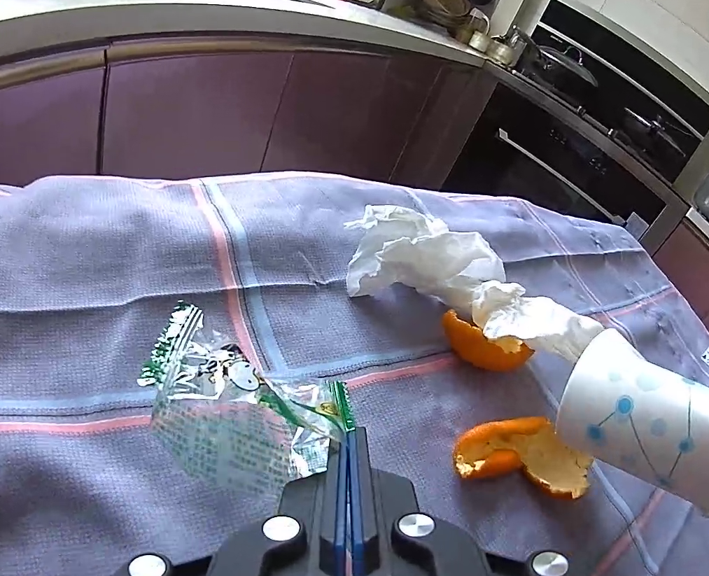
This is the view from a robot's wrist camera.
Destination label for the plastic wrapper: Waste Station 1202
Query: Using depth, how far is the purple checked tablecloth at (26, 299) from the oven at (551, 159)? Report lengths in feet.
Result: 5.3 ft.
Query: Work out whether point (554, 57) or point (93, 166) is the more distant one.
Result: Point (554, 57).
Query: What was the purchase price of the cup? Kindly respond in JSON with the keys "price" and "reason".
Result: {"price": null, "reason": "The purchase price of the cup cannot be determined from the photo."}
Query: Say how much deeper the oven at (551, 159) sits than the purple checked tablecloth at (26, 299). Report lengths in feet.
Result: 4.2 ft.
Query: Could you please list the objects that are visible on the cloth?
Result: A clear and green plastic wrapper, crumpled white tissue, pieces of orange peel and a white cup with a blue pattern are visible on the cloth.
Query: Tell me the distance between point (649, 83) and point (661, 206). Report lengths in feet.
Result: 2.1 ft.
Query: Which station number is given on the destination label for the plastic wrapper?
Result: The destination label gives station number 1202.
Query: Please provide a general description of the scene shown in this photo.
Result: The photo shows a cloth-covered surface in a kitchen, with several pieces of litter and a patterned cup lying on it. A dark gripper reaches in from the bottom edge towards a transparent wrapper. Cabinets and cooking appliances are visible in the background.
